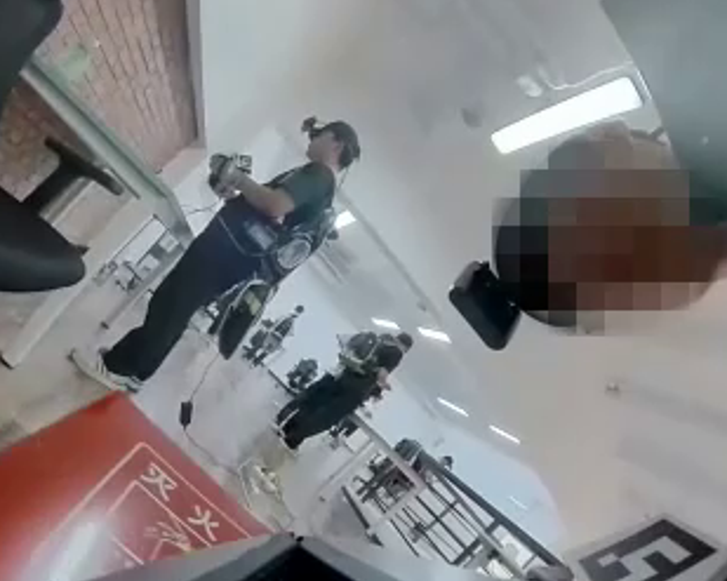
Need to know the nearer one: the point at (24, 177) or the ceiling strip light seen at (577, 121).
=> The point at (24, 177)
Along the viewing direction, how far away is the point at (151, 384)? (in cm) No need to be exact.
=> 168 centimetres
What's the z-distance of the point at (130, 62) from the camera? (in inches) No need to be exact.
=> 54 inches
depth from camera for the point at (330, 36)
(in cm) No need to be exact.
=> 270 centimetres
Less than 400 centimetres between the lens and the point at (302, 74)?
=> Yes
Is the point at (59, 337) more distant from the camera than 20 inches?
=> Yes
